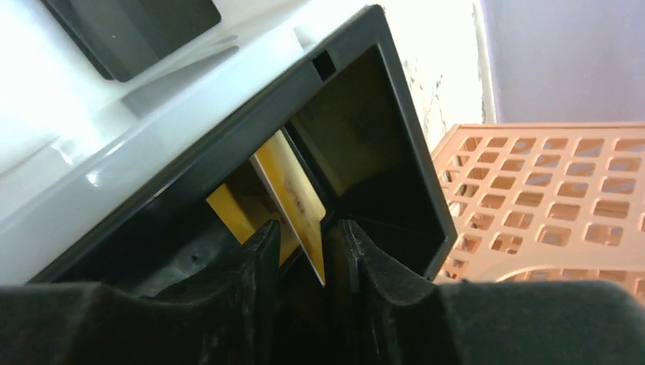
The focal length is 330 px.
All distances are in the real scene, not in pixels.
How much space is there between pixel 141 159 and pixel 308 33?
0.181ft

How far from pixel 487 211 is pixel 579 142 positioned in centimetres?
9.0

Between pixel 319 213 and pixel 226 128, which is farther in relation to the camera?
pixel 319 213

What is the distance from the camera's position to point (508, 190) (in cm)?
22.7

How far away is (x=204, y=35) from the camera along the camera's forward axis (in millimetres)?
141

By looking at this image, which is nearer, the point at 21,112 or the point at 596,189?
the point at 21,112

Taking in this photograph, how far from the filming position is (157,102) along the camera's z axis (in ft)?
0.25

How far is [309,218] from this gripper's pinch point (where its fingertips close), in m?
0.05

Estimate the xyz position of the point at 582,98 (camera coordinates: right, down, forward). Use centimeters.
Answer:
(26.2, -8.8, 33.2)

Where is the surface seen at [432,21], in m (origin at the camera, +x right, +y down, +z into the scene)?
(0.089, -0.135, 0.272)

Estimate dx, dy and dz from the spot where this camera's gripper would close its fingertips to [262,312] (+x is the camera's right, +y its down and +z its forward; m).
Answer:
(-0.014, 0.024, -0.040)

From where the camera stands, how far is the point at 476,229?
21.1cm

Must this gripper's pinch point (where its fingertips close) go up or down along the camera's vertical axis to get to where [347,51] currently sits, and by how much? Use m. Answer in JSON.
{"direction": "up", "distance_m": 0.059}

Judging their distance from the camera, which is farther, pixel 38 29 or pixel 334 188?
pixel 334 188

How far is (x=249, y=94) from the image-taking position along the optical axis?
8.2 cm

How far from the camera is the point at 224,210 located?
16.0 centimetres

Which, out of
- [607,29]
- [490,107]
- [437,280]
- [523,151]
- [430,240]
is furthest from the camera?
[490,107]

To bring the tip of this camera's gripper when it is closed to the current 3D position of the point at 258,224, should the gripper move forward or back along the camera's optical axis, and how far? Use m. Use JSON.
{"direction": "forward", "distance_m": 0.025}

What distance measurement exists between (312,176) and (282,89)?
112mm

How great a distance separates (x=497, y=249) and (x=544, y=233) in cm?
2.7

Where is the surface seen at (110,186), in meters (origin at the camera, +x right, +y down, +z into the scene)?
(-0.042, 0.000, 0.063)

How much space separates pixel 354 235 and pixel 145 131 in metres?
0.08

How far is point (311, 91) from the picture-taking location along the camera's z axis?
0.306ft

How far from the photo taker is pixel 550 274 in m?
0.18

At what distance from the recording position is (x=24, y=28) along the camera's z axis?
107 millimetres

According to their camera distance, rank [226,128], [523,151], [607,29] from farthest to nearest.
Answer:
[607,29] > [523,151] > [226,128]
